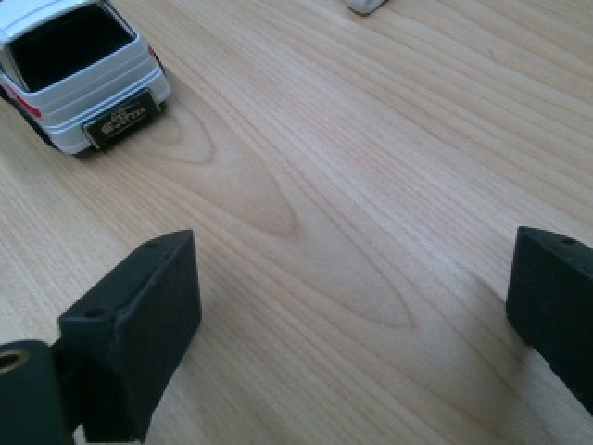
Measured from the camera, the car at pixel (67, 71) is 11.2 cm away.
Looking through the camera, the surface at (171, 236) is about 8.7 cm away.
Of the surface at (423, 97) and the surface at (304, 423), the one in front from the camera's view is the surface at (304, 423).
